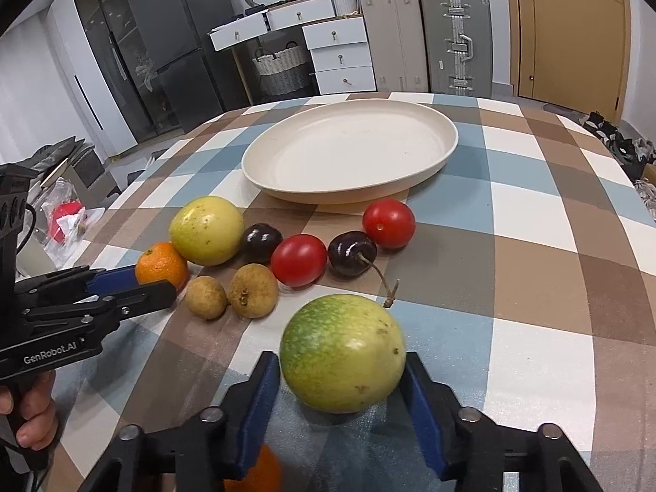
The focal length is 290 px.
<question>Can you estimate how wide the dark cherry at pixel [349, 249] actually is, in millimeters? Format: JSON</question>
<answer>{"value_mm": 32}</answer>
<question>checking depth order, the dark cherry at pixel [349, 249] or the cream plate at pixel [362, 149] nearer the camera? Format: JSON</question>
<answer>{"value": "dark cherry"}</answer>
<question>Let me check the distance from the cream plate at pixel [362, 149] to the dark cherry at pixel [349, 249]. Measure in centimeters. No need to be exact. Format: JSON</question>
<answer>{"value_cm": 18}</answer>
